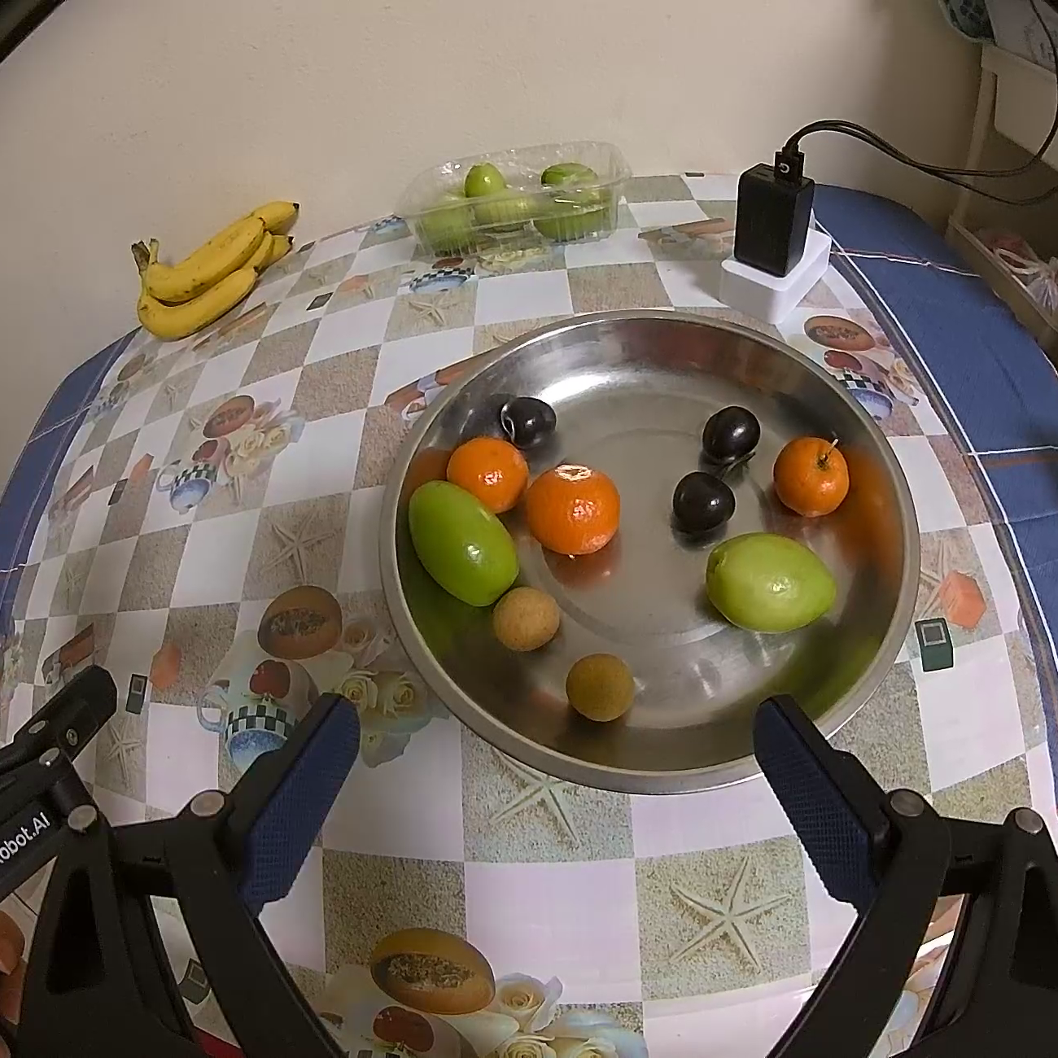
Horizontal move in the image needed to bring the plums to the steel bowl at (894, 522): right.
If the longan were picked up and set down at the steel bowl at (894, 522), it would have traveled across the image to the right.
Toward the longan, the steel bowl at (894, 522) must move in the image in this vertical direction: down.
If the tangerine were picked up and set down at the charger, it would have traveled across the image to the right.
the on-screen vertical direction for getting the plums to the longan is down
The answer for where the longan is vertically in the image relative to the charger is down.
